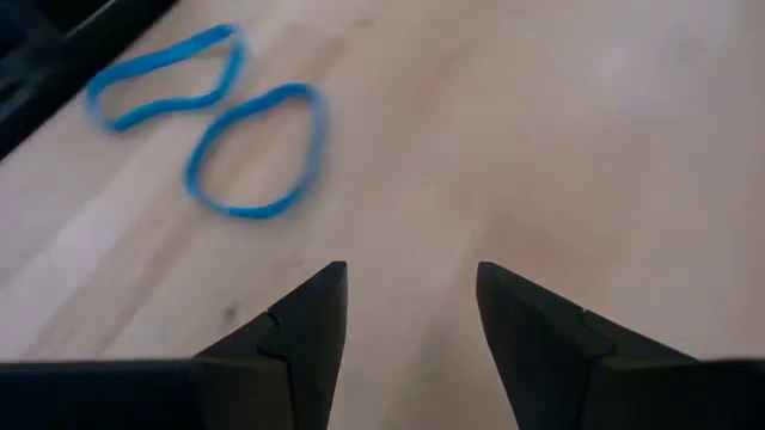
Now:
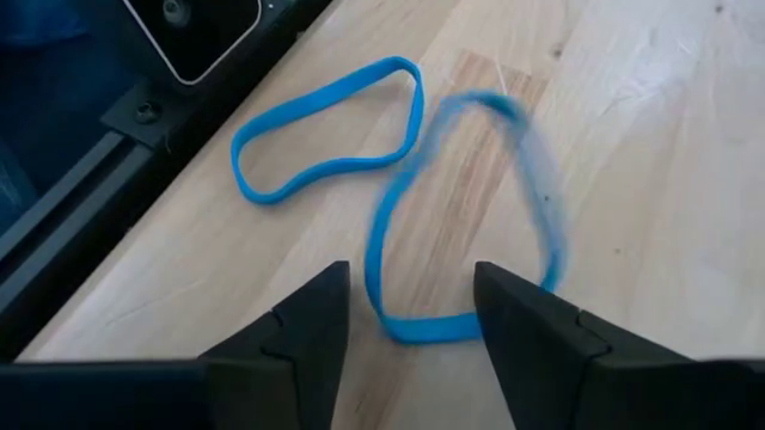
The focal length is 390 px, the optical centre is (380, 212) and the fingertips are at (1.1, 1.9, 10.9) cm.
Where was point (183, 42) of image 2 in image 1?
[58, 7]
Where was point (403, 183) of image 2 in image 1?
[223, 121]
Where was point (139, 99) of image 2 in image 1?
[29, 50]
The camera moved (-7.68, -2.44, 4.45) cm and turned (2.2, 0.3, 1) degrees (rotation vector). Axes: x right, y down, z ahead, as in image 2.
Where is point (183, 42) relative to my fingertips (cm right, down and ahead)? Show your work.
Match in image 1: (58, 7)
Lens distortion: small
Without the rotation = (58, 7) rotated by (-2.2, -0.3, -1) degrees = (57, 30)
Disparity in x = 57 − 183 = -126 px
Pixels from centre = 57 − 380 = -323 px
Depth = (focal length × move right − pixels from centre × move ahead) / disparity = (390 × (-7.68) − (-323) × 4.45) / (-126) = (-2995.2 − (-1437.35)) / (-126) = -1557.85 / (-126) = 12.4 cm
Right of the camera = (x − centre x) × depth / focal length = (183 − 380) × 12.4 / 390 = -6.3 cm
Down from the camera = (y − centre y) × depth / focal length = (42 − 212) × 12.4 / 390 = -5.4 cm
From the fingertips = (right, down, depth) − fingertips = (-6.3, -5.4, 12.4) − (1.1, 1.9, 10.9) = (-7.4, -7.3, 1.5) cm
Would the fingertips close on that exact spot? no
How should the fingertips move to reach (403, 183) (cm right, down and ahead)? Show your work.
Match in image 1: (223, 121)
Lens distortion: small
Without the rotation = (223, 121) rotated by (-2.2, -0.3, -1) degrees = (220, 139)
Disparity in x = 220 − 403 = -183 px
Pixels from centre = 220 − 380 = -160 px
Depth = (focal length × move right − pixels from centre × move ahead) / disparity = (390 × (-7.68) − (-160) × 4.45) / (-183) = (-2995.2 − (-712)) / (-183) = -2283.2 / (-183) = 12.5 cm
Right of the camera = (x − centre x) × depth / focal length = (403 − 380) × 12.5 / 390 = 0.7 cm
Down from the camera = (y − centre y) × depth / focal length = (183 − 212) × 12.5 / 390 = -0.9 cm
From the fingertips = (right, down, depth) − fingertips = (0.7, -0.9, 12.5) − (1.1, 1.9, 10.9) = (-0.4, -2.8, 1.6) cm
Would the fingertips close on that exact spot? no
